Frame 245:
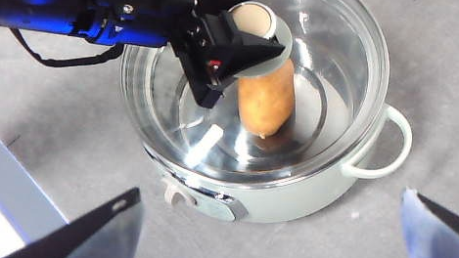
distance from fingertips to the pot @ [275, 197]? 247 mm
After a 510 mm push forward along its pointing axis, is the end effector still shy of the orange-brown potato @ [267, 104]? No
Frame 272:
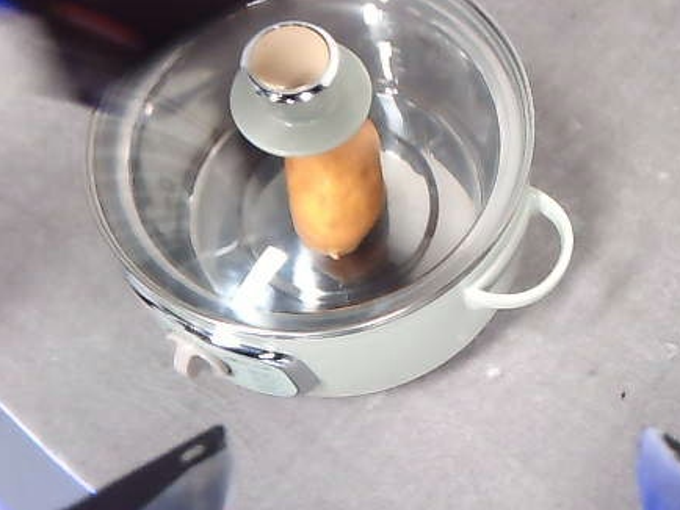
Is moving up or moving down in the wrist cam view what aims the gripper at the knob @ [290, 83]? Up
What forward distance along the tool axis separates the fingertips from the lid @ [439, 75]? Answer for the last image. 336 mm
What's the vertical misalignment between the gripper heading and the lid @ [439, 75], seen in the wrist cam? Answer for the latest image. Up: 49 mm
